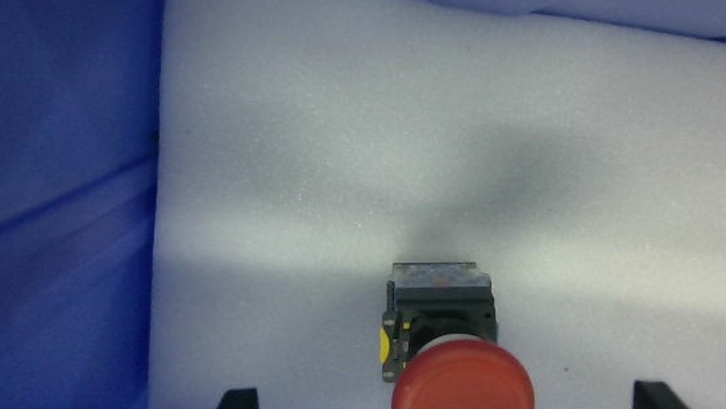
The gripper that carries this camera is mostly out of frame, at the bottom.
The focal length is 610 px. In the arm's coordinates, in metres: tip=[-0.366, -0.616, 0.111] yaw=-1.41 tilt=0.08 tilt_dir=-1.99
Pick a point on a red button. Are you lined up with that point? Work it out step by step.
Red button: pixel (459, 395)
Spot straight below the gripper: (441, 399)
Gap right in the picture ≈ 0.005 m
Gap up in the picture ≈ 0.001 m
Picture right, in the arm's axes = (cos(yaw), sin(yaw)) = (cos(-1.41), sin(-1.41)) = (0.160, -0.987)
Picture up, in the arm's axes = (-sin(yaw), cos(yaw)) = (0.987, 0.160)
Move = gap right · picture right + gap up · picture up = 0.005 · (0.160, -0.987) + 0.001 · (0.987, 0.160) = (0.002, -0.005) m
Target = tip + move = (-0.366, -0.616) + (0.002, -0.005) = (-0.364, -0.621) m
Length of the move = √(0.002² + (-0.005)²) = 0.005 m
Lined up (within 0.02 m)? 0.005 < 0.02, so yes
